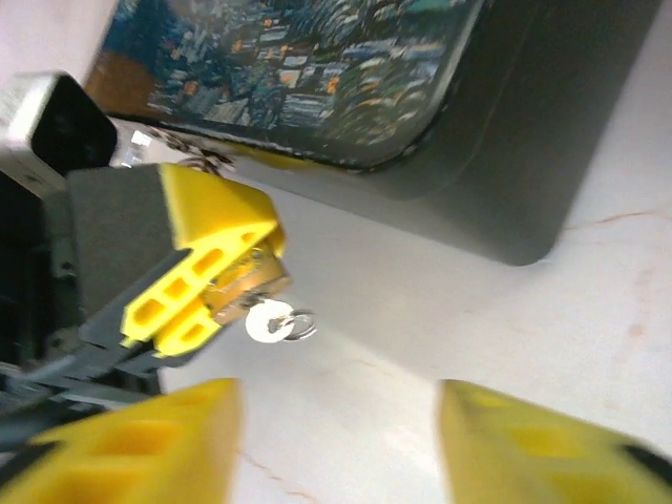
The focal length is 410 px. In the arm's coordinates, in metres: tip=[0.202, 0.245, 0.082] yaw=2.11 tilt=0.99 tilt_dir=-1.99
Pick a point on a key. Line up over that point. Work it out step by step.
Key: pixel (267, 320)
Where the gripper would land: (475, 390)
Gap right in the image ≈ -0.049 m
Gap up in the image ≈ 0.023 m
Image right, in the arm's axes = (cos(yaw), sin(yaw)) = (cos(2.11), sin(2.11)) = (-0.513, 0.858)
Image up, in the arm's axes = (-sin(yaw), cos(yaw)) = (-0.858, -0.513)
Move = gap right × image right + gap up × image up = -0.049 × (-0.513, 0.858) + 0.023 × (-0.858, -0.513) = (0.005, -0.054) m
New position = tip + move = (0.202, 0.245) + (0.005, -0.054) = (0.207, 0.191) m
Length of the move = √(0.005² + (-0.054)²) = 0.054 m
Lined up already (within 0.02 m)? 0.054 ≥ 0.02, so no
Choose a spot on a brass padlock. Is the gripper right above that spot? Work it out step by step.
Brass padlock: pixel (244, 281)
Where the gripper would land: (475, 390)
Gap right in the image ≈ -0.049 m
Gap up in the image ≈ 0.035 m
Image right, in the arm's axes = (cos(yaw), sin(yaw)) = (cos(2.11), sin(2.11)) = (-0.513, 0.858)
Image up, in the arm's axes = (-sin(yaw), cos(yaw)) = (-0.858, -0.513)
Move = gap right × image right + gap up × image up = -0.049 × (-0.513, 0.858) + 0.035 × (-0.858, -0.513) = (-0.005, -0.060) m
New position = tip + move = (0.202, 0.245) + (-0.005, -0.060) = (0.197, 0.185) m
Length of the move = √((-0.005)² + (-0.060)²) = 0.060 m
Lined up (within 0.02 m)? 0.060 ≥ 0.02, so no
